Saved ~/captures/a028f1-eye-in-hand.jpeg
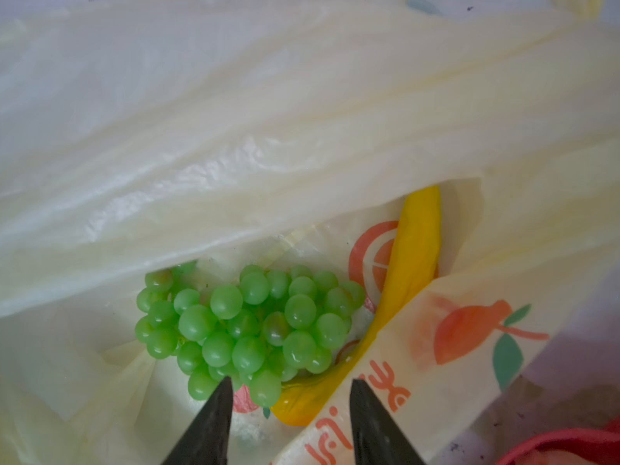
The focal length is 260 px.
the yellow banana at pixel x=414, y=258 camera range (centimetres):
17
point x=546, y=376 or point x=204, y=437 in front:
point x=204, y=437
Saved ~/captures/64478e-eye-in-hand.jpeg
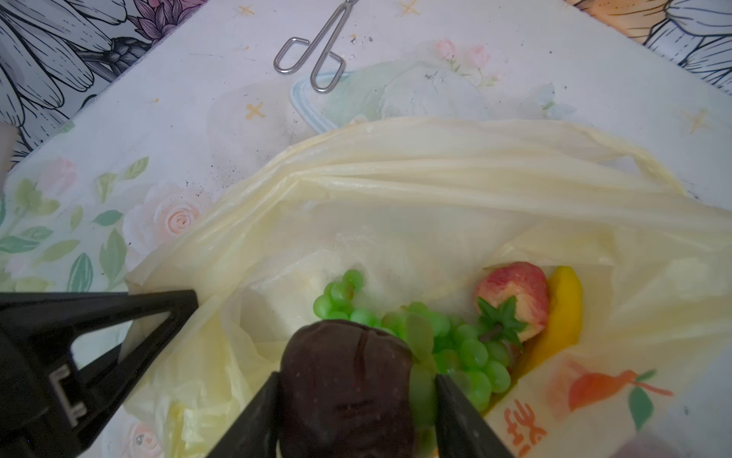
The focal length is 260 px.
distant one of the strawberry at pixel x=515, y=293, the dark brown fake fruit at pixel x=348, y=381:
strawberry
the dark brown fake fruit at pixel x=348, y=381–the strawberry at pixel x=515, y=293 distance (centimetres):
15
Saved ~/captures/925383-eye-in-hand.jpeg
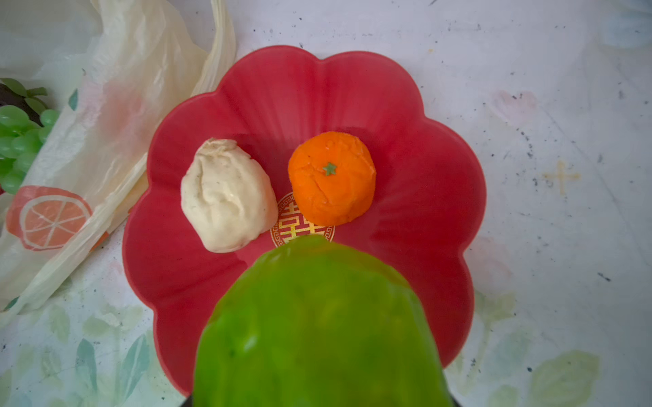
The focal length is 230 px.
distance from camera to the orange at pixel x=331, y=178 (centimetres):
16
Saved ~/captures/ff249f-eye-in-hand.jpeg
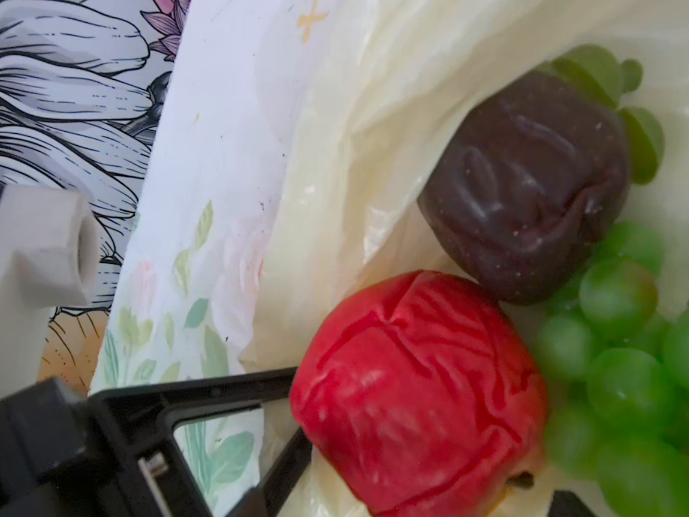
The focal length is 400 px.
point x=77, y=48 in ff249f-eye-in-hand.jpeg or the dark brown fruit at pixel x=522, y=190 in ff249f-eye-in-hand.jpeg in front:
dark brown fruit at pixel x=522, y=190 in ff249f-eye-in-hand.jpeg
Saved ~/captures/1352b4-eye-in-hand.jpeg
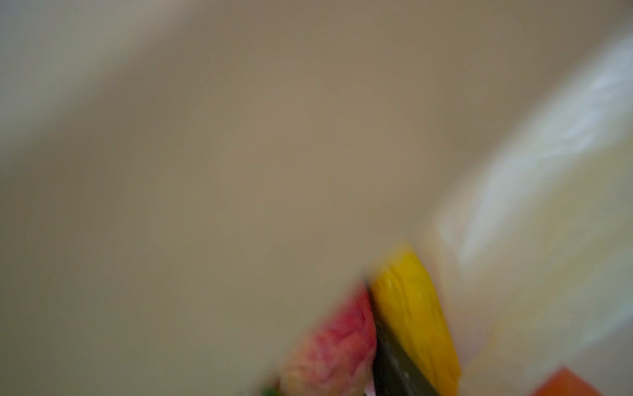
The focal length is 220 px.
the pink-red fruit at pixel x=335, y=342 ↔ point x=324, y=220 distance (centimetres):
6
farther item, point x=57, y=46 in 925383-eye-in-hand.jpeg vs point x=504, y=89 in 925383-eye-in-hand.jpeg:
point x=57, y=46 in 925383-eye-in-hand.jpeg
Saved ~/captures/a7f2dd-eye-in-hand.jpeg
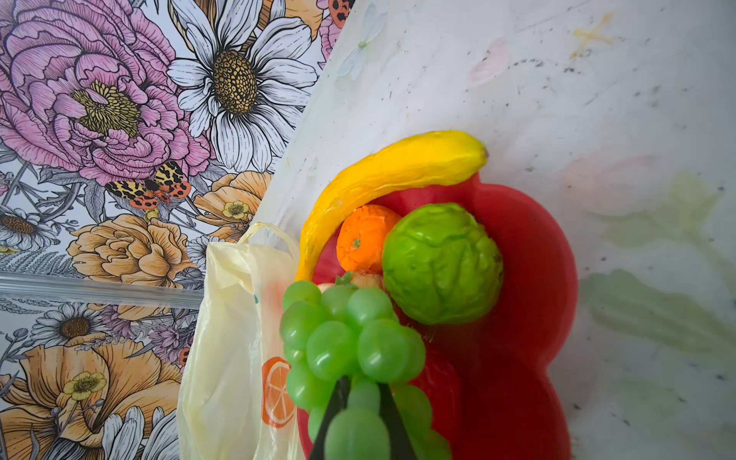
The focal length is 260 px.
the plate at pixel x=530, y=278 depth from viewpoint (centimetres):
12
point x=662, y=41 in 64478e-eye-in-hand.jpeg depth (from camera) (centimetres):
30
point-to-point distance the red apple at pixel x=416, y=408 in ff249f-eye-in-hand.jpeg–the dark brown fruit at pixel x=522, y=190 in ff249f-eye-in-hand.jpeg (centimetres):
6
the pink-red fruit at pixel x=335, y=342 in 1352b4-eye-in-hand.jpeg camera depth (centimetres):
7
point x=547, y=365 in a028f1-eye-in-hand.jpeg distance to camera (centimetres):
18
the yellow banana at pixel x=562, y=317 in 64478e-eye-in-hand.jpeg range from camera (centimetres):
20
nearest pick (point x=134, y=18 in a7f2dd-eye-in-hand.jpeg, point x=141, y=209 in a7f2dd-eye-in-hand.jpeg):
point x=134, y=18 in a7f2dd-eye-in-hand.jpeg
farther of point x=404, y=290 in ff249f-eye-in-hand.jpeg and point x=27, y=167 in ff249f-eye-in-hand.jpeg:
point x=27, y=167 in ff249f-eye-in-hand.jpeg
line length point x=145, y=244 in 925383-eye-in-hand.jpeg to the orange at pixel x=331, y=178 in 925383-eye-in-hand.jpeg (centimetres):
15
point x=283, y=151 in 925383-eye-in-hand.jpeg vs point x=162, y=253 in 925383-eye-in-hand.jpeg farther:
point x=283, y=151 in 925383-eye-in-hand.jpeg
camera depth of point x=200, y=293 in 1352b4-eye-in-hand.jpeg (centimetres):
12
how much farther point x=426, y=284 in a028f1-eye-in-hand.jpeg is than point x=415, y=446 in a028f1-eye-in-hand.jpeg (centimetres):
4
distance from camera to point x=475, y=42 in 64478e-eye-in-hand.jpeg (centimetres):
30
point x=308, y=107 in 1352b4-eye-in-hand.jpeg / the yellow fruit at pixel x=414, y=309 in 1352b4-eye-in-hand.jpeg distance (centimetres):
12
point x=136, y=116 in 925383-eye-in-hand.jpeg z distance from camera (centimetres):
18
